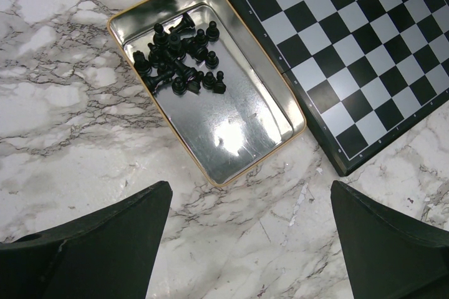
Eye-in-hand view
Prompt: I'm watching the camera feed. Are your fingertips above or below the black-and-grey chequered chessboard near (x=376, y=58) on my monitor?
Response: Below

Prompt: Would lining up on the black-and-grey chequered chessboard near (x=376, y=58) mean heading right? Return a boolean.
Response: True

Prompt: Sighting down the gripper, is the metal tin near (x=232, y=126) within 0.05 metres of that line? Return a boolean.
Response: False

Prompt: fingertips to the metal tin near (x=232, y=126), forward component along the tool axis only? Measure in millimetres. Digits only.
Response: 141

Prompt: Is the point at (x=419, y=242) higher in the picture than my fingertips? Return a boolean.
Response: False

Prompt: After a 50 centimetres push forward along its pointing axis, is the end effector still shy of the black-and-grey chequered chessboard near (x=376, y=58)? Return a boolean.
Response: False

